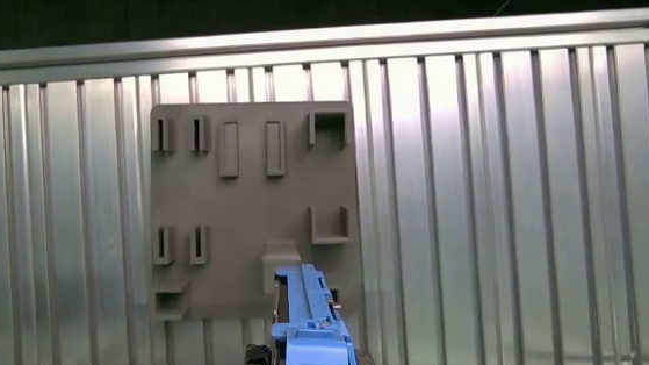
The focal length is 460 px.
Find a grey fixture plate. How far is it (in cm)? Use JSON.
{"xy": [252, 202], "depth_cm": 46.2}
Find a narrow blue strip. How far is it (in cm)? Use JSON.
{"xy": [311, 353], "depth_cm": 12.4}
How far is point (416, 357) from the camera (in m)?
0.471
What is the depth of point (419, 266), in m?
0.473
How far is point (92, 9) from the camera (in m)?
1.293
